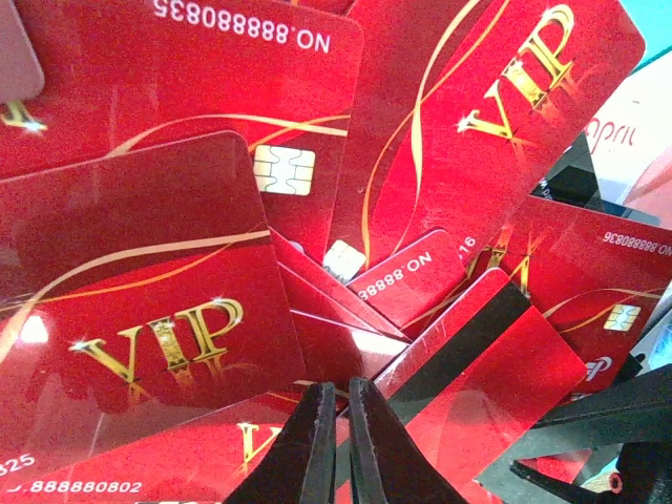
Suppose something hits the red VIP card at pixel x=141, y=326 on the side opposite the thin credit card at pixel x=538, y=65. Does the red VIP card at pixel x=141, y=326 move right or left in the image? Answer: Right
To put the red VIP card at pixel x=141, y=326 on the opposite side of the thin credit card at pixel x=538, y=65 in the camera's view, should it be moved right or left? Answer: Right
